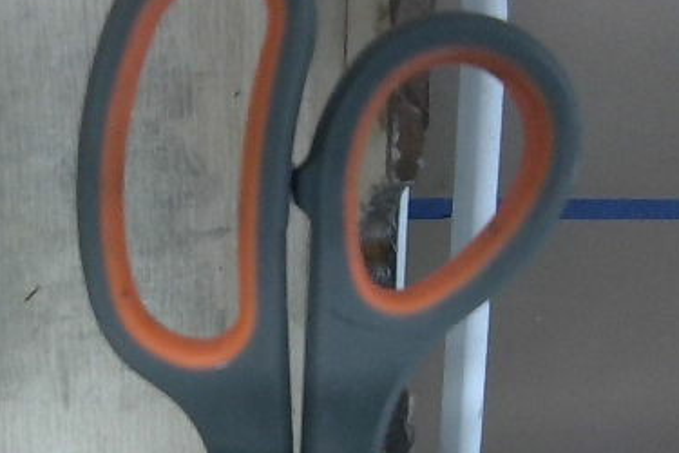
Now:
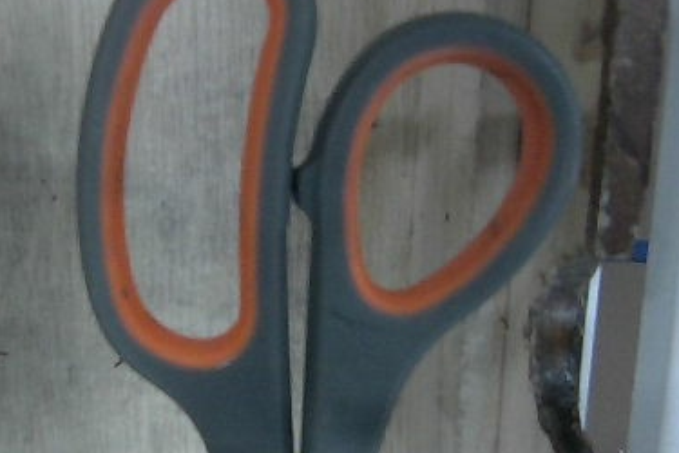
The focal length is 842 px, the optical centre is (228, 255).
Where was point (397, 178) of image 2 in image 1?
hidden
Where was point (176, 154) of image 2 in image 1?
[72, 119]
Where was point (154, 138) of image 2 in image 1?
[53, 105]
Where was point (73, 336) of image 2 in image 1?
out of view
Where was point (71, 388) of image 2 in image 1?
out of view
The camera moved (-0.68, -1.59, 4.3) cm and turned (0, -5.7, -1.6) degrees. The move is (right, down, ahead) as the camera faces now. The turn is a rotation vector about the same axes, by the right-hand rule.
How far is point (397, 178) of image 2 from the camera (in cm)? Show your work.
In image 1: hidden, so can't triangulate
Estimated depth ≈ 21.1 cm
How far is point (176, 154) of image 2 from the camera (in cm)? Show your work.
In image 1: (72, 119)
Lens distortion: small
With the camera's turn undone = (72, 119) rotated by (0, 5.7, 1.6) degrees = (161, 118)
Shift in y = 118 - 154 = -36 px
Pixels from centre = 118 - 255 = -137 px
Depth = (focal length · move down - pixels from centre · move ahead) / shift = (842 · (-1.59) - (-137) · 4.3) / (-36) = (-1338.78 - (-589.1)) / (-36) = -749.68 / (-36) = 20.8 cm
